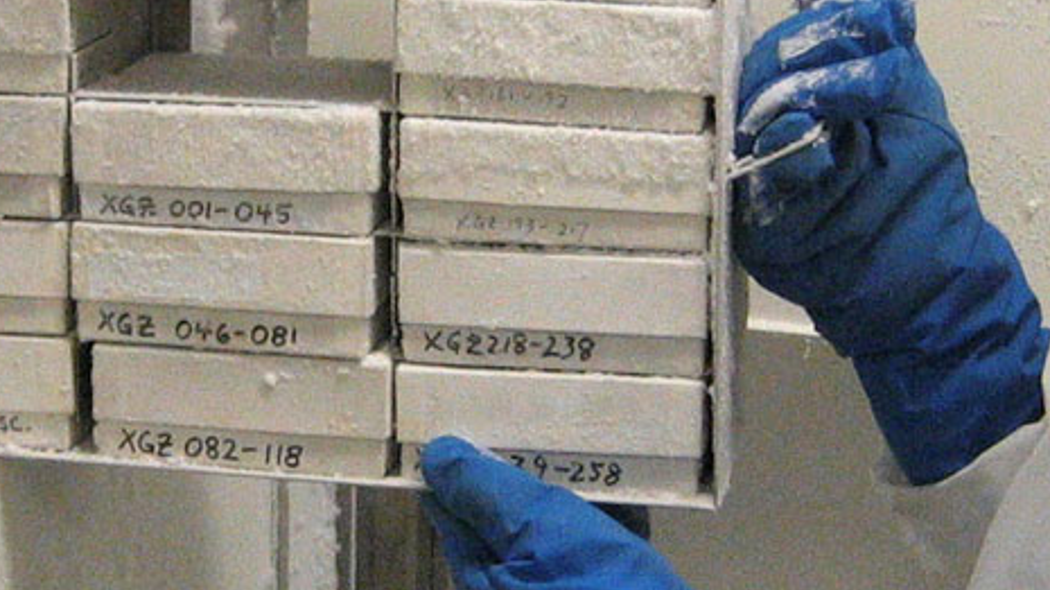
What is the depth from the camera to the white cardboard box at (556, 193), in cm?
116.4
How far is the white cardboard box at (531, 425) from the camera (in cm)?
119.3
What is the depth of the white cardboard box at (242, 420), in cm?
119.2
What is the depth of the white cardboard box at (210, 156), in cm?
116.6
